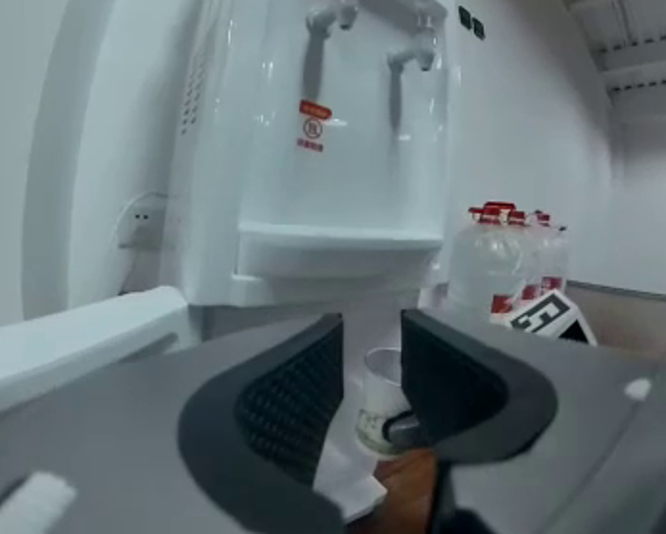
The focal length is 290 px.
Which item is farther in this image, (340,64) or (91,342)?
(340,64)

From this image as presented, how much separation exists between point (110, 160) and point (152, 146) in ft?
0.292

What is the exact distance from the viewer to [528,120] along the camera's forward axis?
1399 mm

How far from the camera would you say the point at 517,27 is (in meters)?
1.241

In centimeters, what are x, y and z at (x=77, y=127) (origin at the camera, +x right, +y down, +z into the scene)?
(-47.1, -23.0, 36.3)

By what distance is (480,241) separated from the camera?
3.129ft

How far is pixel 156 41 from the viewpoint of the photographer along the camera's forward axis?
0.393 m

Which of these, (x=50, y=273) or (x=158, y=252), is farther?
(x=158, y=252)

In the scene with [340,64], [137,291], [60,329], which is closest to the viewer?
[60,329]

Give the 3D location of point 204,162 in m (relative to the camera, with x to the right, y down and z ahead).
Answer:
(-0.088, -0.069, 0.177)

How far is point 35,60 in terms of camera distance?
16.9 centimetres

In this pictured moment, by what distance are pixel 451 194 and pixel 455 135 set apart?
7.3 cm

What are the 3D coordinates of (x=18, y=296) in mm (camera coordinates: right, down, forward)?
(-374, 70, 243)

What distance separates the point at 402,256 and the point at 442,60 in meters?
0.251

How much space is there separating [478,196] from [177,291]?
1249mm

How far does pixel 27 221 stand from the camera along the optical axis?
242 millimetres

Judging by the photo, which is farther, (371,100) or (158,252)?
(158,252)

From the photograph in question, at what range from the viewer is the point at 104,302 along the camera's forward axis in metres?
0.159

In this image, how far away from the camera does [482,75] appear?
41.93 inches

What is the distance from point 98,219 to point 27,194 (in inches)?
9.11

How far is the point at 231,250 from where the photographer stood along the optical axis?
197 mm

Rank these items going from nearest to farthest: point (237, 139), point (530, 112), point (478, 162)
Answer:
point (237, 139)
point (478, 162)
point (530, 112)

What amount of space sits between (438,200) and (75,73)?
0.584 metres
